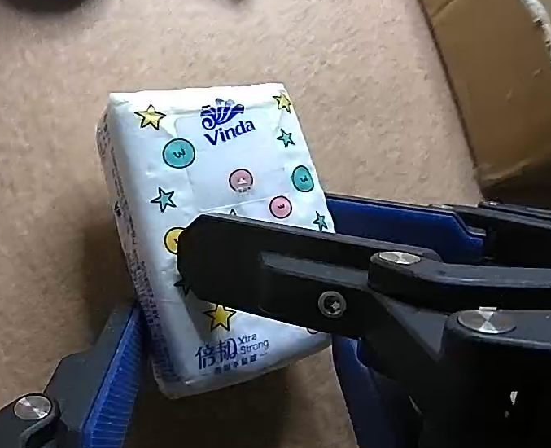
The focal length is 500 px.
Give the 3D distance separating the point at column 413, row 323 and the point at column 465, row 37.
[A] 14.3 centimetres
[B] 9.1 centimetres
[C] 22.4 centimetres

[C] 22.4 centimetres

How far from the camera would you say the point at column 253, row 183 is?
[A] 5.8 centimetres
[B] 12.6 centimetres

[B] 12.6 centimetres

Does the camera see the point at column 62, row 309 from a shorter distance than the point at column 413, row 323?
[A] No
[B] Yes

[A] No

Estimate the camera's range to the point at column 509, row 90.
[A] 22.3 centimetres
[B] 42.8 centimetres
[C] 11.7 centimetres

[A] 22.3 centimetres

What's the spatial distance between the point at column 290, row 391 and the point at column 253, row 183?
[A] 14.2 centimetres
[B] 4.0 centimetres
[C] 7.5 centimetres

[C] 7.5 centimetres

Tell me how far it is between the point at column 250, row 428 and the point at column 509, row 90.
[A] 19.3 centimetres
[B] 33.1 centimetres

[A] 19.3 centimetres

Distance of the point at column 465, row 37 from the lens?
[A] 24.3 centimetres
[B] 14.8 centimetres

[A] 24.3 centimetres

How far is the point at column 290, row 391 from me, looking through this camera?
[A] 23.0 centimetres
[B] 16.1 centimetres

[B] 16.1 centimetres

